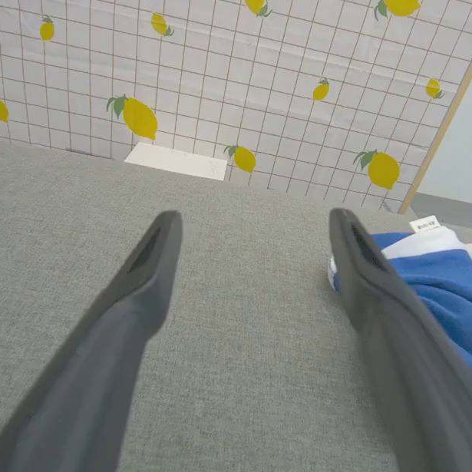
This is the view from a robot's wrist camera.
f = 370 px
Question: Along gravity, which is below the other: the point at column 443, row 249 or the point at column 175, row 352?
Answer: the point at column 175, row 352

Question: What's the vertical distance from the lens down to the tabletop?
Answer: 7.2 inches

